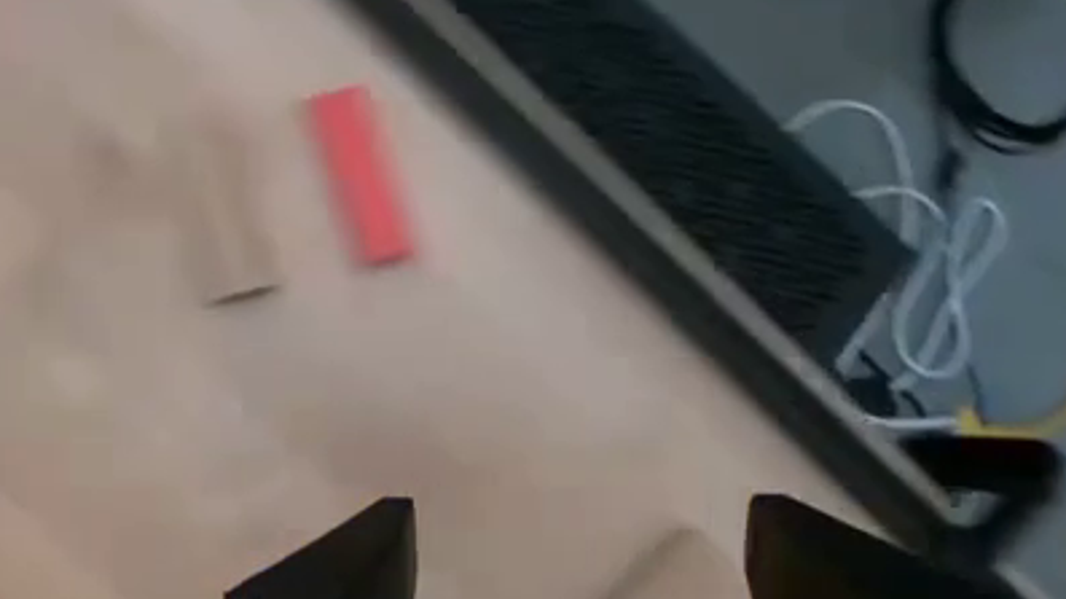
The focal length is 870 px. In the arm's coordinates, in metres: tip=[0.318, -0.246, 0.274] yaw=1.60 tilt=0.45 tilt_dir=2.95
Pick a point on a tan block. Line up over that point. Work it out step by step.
Tan block: pixel (240, 248)
Spot straight below the gripper: (464, 460)
Offset right in the image ≈ -0.094 m
Offset up in the image ≈ 0.088 m
Image right, in the arm's axes = (cos(yaw), sin(yaw)) = (cos(1.60), sin(1.60)) = (-0.029, 1.000)
Image up, in the arm's axes = (-sin(yaw), cos(yaw)) = (-1.000, -0.029)
Move = offset right * image right + offset up * image up = -0.094 * (-0.029, 1.000) + 0.088 * (-1.000, -0.029) = (-0.085, -0.097) m
New position = tip + move = (0.318, -0.246) + (-0.085, -0.097) = (0.233, -0.343) m
Length of the move = sqrt((-0.085)^2 + (-0.097)^2) = 0.129 m
Already lined up (within 0.02 m)? 0.129 >= 0.02, so no
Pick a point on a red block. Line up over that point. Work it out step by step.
Red block: pixel (361, 170)
Spot straight below the gripper: (464, 460)
Offset right in the image ≈ -0.045 m
Offset up in the image ≈ 0.122 m
Image right, in the arm's axes = (cos(yaw), sin(yaw)) = (cos(1.60), sin(1.60)) = (-0.029, 1.000)
Image up, in the arm's axes = (-sin(yaw), cos(yaw)) = (-1.000, -0.029)
Move = offset right * image right + offset up * image up = -0.045 * (-0.029, 1.000) + 0.122 * (-1.000, -0.029) = (-0.121, -0.049) m
New position = tip + move = (0.318, -0.246) + (-0.121, -0.049) = (0.197, -0.295) m
Length of the move = sqrt((-0.121)^2 + (-0.049)^2) = 0.131 m
Already lined up (within 0.02 m)? 0.131 >= 0.02, so no
